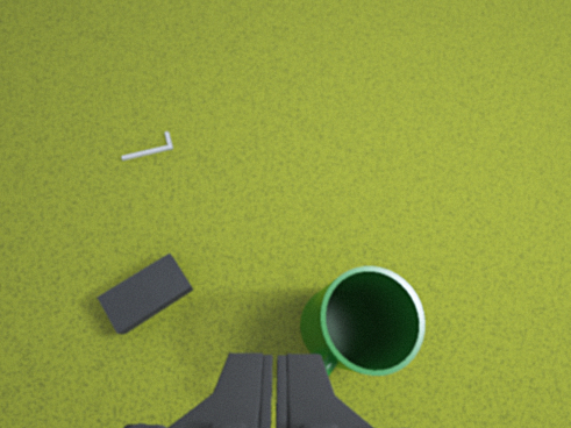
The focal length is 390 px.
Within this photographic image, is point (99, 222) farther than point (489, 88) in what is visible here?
No

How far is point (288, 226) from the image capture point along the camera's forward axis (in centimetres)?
37.8

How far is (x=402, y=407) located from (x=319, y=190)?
212 millimetres

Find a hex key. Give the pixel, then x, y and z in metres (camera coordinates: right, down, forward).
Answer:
(152, 150), at (-0.133, -0.064, 0.385)

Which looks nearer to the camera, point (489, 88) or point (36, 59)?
point (36, 59)

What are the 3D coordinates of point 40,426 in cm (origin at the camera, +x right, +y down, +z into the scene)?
(-19.5, 16.9, 30.4)

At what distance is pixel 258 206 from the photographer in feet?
1.253

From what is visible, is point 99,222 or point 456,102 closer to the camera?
point 99,222

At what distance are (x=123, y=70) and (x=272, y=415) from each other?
1.237 ft

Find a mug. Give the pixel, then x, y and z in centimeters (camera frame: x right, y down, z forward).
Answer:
(364, 322), at (7.2, 9.9, 35.1)

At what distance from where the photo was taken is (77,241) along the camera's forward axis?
35.3 centimetres

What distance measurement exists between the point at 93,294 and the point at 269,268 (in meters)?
0.158

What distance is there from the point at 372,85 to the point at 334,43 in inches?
2.77

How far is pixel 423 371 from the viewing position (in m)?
0.347

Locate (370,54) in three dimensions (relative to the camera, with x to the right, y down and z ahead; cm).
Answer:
(10.0, -18.9, 45.7)

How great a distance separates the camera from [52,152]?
1.242 feet

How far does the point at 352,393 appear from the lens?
1.098ft

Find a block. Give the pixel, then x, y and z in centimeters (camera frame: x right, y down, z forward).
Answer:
(144, 294), at (-11.9, 6.8, 32.3)

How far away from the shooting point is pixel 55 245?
13.78 inches

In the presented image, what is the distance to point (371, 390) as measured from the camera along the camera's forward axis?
0.337 meters
